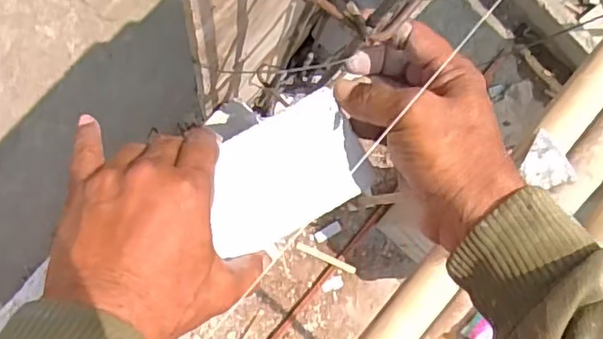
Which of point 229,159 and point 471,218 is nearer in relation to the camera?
point 471,218

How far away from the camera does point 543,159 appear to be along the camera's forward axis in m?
0.771

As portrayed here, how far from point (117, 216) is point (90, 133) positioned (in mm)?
95

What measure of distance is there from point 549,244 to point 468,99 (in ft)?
0.311

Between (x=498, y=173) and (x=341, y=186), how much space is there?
105mm

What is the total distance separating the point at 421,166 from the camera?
1.127 feet

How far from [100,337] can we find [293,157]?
0.569ft

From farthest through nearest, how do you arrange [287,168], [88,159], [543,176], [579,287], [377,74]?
[543,176]
[377,74]
[287,168]
[88,159]
[579,287]

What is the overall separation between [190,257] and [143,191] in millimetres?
43

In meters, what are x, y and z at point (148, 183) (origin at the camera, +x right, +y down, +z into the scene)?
(-0.081, 0.007, 0.315)

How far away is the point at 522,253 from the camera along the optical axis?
1.021ft

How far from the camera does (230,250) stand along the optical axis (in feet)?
1.252

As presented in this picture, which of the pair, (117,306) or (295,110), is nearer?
(117,306)

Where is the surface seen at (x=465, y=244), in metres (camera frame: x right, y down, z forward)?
(0.090, 0.041, 0.332)

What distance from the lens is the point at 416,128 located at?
34.4 cm

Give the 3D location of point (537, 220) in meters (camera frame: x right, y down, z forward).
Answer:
(0.121, 0.026, 0.313)

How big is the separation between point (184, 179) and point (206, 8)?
3.52 inches

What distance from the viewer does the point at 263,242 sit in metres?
0.390

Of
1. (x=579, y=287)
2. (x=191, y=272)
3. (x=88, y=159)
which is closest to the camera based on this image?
(x=579, y=287)

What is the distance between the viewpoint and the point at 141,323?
0.293 m

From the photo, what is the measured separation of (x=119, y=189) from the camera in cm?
31.6

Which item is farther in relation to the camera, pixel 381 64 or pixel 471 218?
pixel 381 64

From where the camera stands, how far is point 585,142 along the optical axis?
81.6cm
